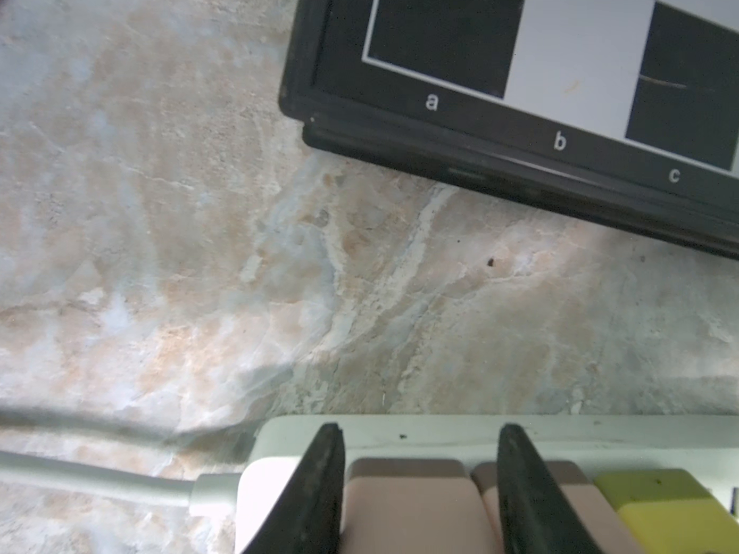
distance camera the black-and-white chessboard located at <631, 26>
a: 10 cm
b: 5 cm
a
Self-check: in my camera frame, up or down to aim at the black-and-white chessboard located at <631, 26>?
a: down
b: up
b
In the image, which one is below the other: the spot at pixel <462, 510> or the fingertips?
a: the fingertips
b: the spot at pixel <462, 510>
b
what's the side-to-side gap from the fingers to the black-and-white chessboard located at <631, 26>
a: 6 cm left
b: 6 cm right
b
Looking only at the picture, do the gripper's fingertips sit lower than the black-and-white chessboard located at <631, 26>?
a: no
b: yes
b
